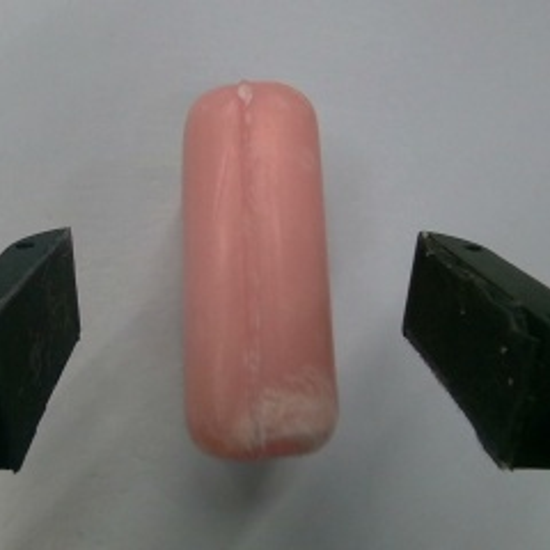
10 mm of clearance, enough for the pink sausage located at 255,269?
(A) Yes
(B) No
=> (B) No
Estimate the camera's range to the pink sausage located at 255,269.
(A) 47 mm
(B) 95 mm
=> (B) 95 mm
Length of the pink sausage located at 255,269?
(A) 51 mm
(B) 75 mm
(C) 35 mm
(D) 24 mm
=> (B) 75 mm
